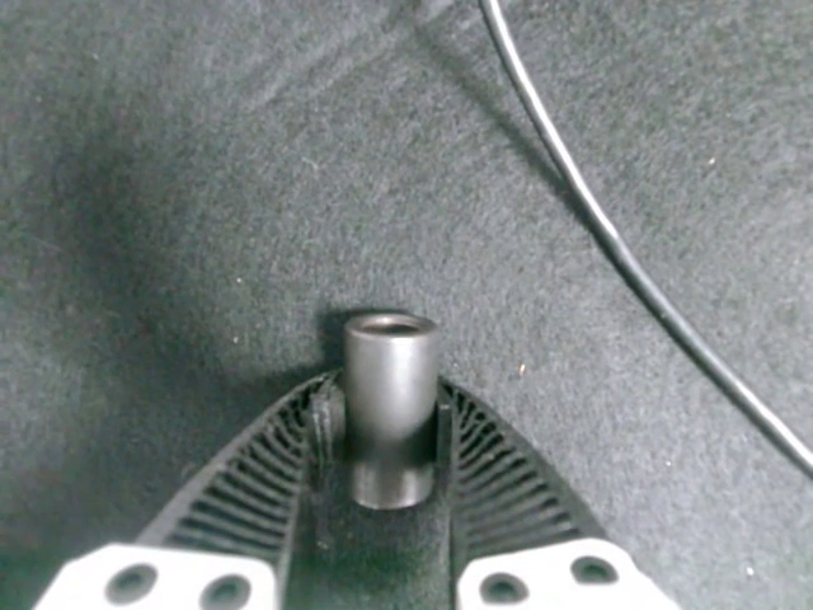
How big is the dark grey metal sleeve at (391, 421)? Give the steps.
True size ≈ 3.9 cm
Opposite edges: (391, 314), (391, 508)
Size in the image = 508 - 314 = 194 px
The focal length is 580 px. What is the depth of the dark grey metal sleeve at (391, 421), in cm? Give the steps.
Depth = focal length * true size / size in the image = 580 * 3.9 / 194 = 11.7 cm
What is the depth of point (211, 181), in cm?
14.0
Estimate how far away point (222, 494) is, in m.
0.089
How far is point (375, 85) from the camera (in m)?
0.135
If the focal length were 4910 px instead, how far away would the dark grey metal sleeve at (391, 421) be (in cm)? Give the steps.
Depth = focal length * true size / size in the image = 4910 * 3.9 / 194 = 98.7 cm
